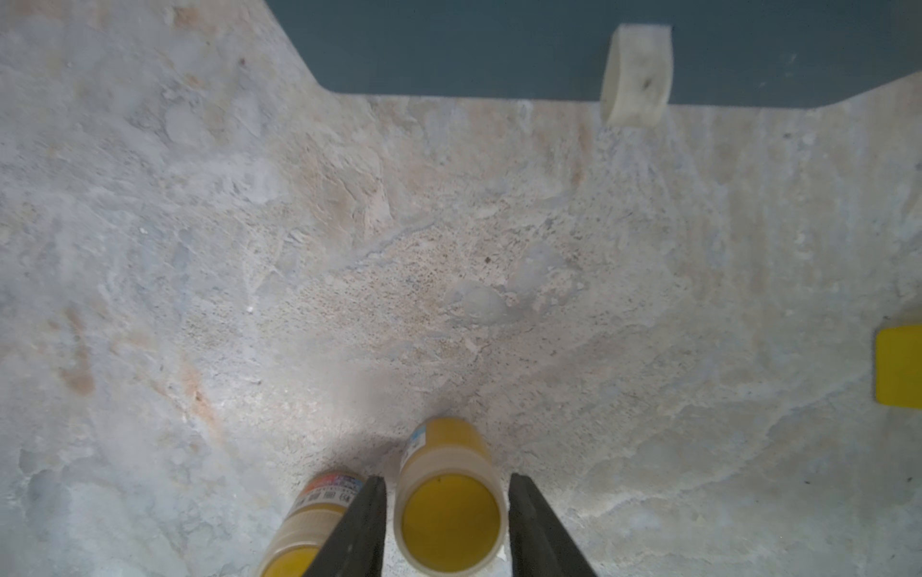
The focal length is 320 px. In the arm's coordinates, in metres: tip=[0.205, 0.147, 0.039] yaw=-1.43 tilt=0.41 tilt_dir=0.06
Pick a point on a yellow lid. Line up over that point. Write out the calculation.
Yellow lid: at (449, 525)
Spot straight below the gripper: (449, 488)
Offset right in the picture: about 0.000 m
Offset up in the picture: about -0.007 m
Picture right, in the arm's axes = (cos(yaw), sin(yaw)) = (cos(-1.43), sin(-1.43)) = (0.140, -0.990)
Picture up, in the arm's axes = (-sin(yaw), cos(yaw)) = (0.990, 0.140)
Move = offset right * picture right + offset up * picture up = 0.000 * (0.140, -0.990) + (-0.007) * (0.990, 0.140) = (-0.007, -0.001) m
New position = tip + move = (0.205, 0.147) + (-0.007, -0.001) = (0.198, 0.146) m
Distance to move = sqrt((-0.007)^2 + (-0.001)^2) = 0.007 m
Already lined up (within 0.02 m)? 0.007 < 0.02, so yes
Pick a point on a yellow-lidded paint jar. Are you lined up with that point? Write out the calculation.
Yellow-lidded paint jar: at (456, 475)
Spot straight below the gripper: (449, 488)
Offset right in the picture: about 0.002 m
Offset up in the picture: about 0.006 m
Picture right, in the arm's axes = (cos(yaw), sin(yaw)) = (cos(-1.43), sin(-1.43)) = (0.140, -0.990)
Picture up, in the arm's axes = (-sin(yaw), cos(yaw)) = (0.990, 0.140)
Move = offset right * picture right + offset up * picture up = 0.002 * (0.140, -0.990) + 0.006 * (0.990, 0.140) = (0.006, -0.001) m
New position = tip + move = (0.205, 0.147) + (0.006, -0.001) = (0.211, 0.146) m
Distance to move = sqrt(0.006^2 + (-0.001)^2) = 0.006 m
Lined up (within 0.02 m)? 0.006 < 0.02, so yes
